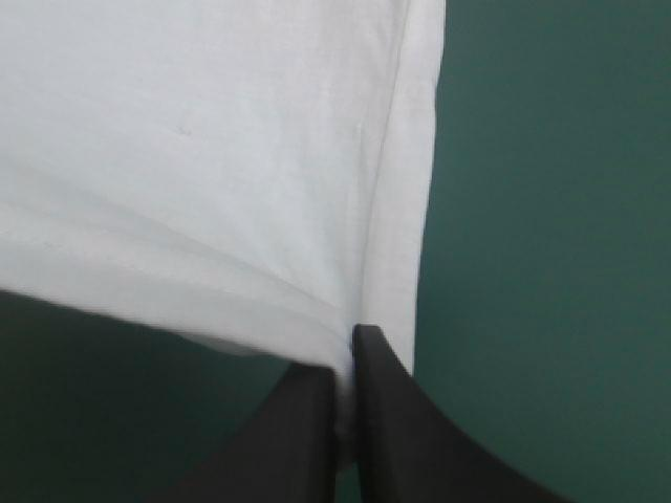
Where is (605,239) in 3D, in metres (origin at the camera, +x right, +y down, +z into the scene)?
(0.126, 0.006, 0.243)

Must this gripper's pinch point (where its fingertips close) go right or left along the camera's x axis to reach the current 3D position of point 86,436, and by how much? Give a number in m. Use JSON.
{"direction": "left", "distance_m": 0.117}

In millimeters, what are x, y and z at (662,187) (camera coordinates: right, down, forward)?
(152, -19, 243)

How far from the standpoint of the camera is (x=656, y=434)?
0.238 m

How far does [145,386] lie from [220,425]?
0.132 ft

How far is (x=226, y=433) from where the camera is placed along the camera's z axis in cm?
24.1

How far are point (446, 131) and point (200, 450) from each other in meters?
0.188

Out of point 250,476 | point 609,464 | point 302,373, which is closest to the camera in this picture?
point 250,476

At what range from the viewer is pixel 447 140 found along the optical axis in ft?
0.818

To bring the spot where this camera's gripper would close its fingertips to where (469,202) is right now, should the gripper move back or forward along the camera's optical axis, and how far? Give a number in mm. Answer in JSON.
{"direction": "forward", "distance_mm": 125}

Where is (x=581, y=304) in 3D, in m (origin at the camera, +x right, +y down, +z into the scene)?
(0.115, 0.036, 0.242)

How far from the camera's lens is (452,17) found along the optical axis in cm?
25.3

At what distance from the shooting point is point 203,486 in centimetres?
6.2

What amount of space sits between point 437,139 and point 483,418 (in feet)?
0.435

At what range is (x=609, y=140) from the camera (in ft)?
0.806

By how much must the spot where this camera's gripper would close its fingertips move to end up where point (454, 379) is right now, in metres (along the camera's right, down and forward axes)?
(0.055, 0.039, 0.121)

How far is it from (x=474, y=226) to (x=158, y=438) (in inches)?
6.99

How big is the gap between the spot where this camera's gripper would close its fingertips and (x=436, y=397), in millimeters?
138

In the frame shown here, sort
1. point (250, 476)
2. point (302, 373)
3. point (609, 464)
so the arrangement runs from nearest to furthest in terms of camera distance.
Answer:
point (250, 476), point (302, 373), point (609, 464)

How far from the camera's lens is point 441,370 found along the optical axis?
244 mm

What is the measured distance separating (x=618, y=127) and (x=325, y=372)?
0.215 m

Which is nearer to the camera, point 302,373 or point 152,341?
point 302,373

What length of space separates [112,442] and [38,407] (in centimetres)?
4.0

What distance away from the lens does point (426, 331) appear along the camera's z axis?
24.5 centimetres

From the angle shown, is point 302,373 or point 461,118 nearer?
point 302,373

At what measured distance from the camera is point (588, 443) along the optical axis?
0.239 meters

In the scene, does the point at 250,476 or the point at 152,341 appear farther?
the point at 152,341
